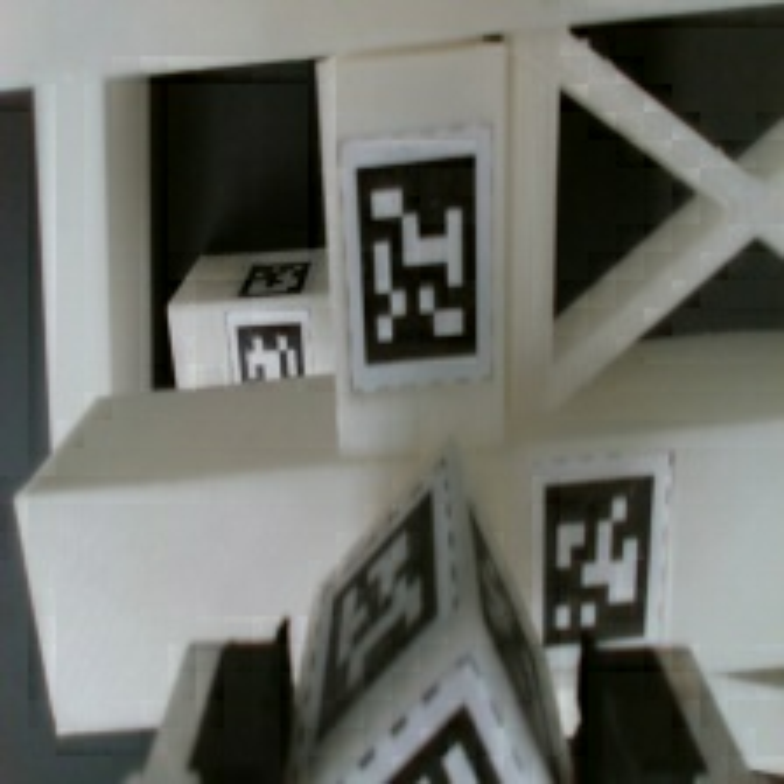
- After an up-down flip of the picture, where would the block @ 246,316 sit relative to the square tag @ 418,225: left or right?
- left
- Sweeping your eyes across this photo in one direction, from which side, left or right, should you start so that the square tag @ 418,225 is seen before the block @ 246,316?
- right
